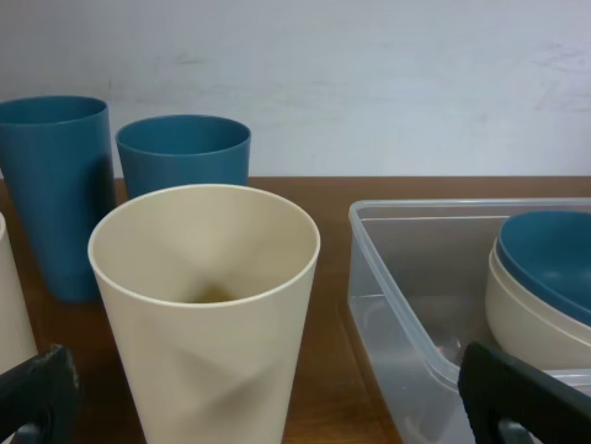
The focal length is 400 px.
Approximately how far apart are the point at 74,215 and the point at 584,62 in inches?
29.82

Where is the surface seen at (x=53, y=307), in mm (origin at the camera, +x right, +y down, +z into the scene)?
(-221, 78, 351)

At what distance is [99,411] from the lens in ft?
0.883

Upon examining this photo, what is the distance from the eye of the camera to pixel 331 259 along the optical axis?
1.487ft

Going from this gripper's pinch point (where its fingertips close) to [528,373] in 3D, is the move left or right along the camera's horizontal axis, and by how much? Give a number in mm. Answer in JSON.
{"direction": "right", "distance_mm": 50}

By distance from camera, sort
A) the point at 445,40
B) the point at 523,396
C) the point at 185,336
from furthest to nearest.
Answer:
the point at 445,40, the point at 185,336, the point at 523,396

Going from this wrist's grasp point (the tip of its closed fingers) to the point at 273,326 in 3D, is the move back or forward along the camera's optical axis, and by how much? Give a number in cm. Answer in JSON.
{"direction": "forward", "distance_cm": 5.3}

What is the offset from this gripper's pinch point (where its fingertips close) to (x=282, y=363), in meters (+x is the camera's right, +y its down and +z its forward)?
(0.001, 0.024, 0.069)

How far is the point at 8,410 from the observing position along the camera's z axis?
6.8cm

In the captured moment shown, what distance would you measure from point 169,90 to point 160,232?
1.428 feet

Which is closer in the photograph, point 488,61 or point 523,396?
point 523,396

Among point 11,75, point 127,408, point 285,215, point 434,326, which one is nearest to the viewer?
point 285,215

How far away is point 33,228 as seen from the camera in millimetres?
317

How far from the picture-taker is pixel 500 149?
0.700 metres

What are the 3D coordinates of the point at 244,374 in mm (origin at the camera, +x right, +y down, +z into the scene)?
(-20, 58, 153)

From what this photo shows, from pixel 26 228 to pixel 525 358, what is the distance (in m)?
0.403

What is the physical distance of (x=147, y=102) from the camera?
566 mm

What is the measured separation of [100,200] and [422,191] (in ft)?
1.580

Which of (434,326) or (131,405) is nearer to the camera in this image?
(131,405)

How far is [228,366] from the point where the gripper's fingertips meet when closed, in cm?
5.9

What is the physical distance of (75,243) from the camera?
0.328m

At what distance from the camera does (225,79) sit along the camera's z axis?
0.570m

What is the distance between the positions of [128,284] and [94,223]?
18.0 centimetres

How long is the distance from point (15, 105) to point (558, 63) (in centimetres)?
73.5

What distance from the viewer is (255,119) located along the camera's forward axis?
60.4cm

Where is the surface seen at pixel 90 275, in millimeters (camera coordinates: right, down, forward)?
(-184, 48, 349)

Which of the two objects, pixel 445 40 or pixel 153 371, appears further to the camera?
pixel 445 40
